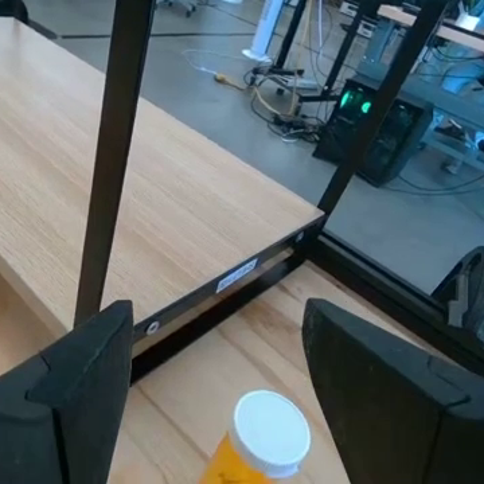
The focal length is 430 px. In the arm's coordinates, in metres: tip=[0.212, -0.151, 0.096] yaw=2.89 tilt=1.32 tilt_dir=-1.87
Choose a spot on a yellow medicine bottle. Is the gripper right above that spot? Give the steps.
Yellow medicine bottle: at (262, 449)
Going straight down, the gripper lands: below the picture
Gap right in the picture ≈ 0.027 m
Gap up in the picture ≈ -0.002 m
Picture right, in the arm's axes = (cos(yaw), sin(yaw)) = (cos(2.89), sin(2.89)) = (-0.969, 0.249)
Picture up, in the arm's axes = (-sin(yaw), cos(yaw)) = (-0.249, -0.969)
Move = gap right × picture right + gap up × picture up = 0.027 × (-0.969, 0.249) + (-0.002) × (-0.249, -0.969) = (-0.026, 0.009) m
New position = tip + move = (0.212, -0.151) + (-0.026, 0.009) = (0.186, -0.142) m
Distance to move = √((-0.026)² + 0.009²) = 0.028 m
Lined up (within 0.02 m)? 0.028 ≥ 0.02, so no
